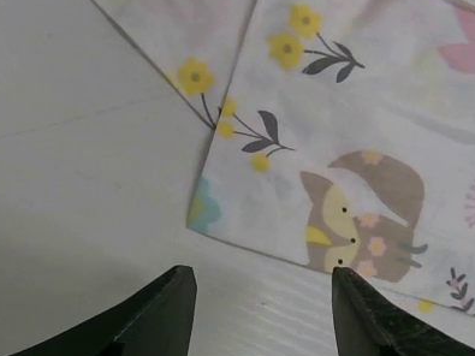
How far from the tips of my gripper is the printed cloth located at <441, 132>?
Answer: 11.7cm
